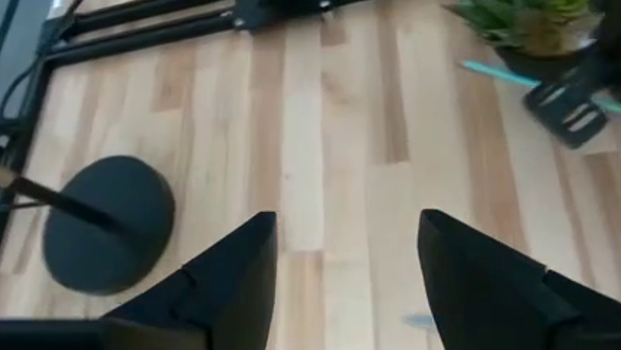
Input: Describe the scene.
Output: A gripper's two dark fingers reach over a light wooden surface with a striped, plank-like grain. A round base with a rod stands on the left, and a black frame runs along the top left. At the upper right there is a green plant, with a thin teal stick and a dark slotted part near it.
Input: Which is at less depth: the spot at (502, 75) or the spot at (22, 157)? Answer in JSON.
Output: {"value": "spot at (502, 75)"}
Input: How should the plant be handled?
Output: Gently, avoiding the leaves.
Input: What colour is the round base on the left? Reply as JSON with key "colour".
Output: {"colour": "black"}
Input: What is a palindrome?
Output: A palindrome is a word or phrase that reads the same forwards and backwards, such as "level".
